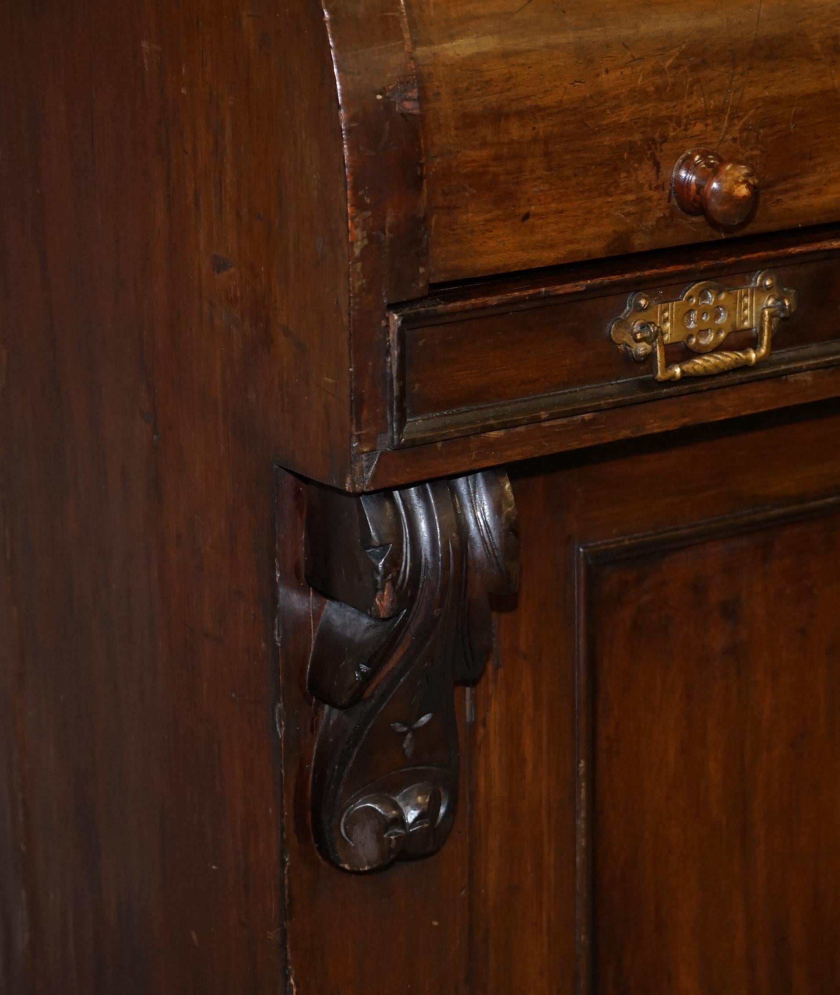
The estimate for the length of the turned wooden knob is 0.04 metres.
Going straight from the carved wooden corbel at 398,655 to the turned wooden knob at 716,188 covers 0.28 metres.
For the carved wooden corbel, the width is 0.09 metres.
The camera sees the carved wooden corbel at a depth of 1.24 metres.
Based on the photo, the length of the carved wooden corbel is estimated at 0.20 metres.
